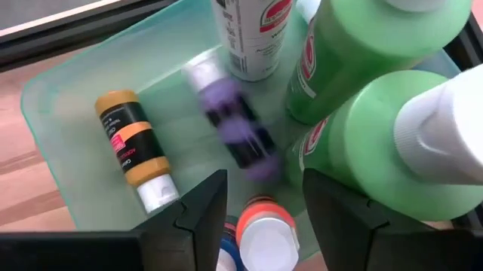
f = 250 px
Operator: Which way in the image would the purple paint bottle at (232, 117) need to slide to cover the white cap at (438, 126), right or left?
A: right
B: left
Robot: A
Operator: Which way, right or left in the image, would the purple paint bottle at (232, 117) be shoved if the white cap at (438, 126) were pushed straight into it?
A: left
B: right
Robot: A
Operator: Subtracting the camera distance of the purple paint bottle at (232, 117) from that of the white cap at (438, 126), is the result negative or positive?
A: negative
B: positive
Robot: A
